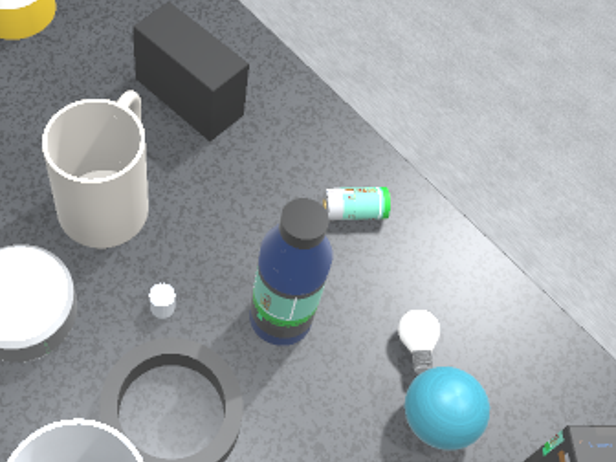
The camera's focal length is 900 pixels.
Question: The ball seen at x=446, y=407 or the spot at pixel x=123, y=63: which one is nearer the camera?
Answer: the ball seen at x=446, y=407

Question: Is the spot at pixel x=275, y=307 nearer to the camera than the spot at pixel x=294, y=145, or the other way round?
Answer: the spot at pixel x=275, y=307

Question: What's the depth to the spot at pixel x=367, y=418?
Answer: approx. 66.6 cm

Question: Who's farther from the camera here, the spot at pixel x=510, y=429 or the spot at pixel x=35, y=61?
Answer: the spot at pixel x=35, y=61

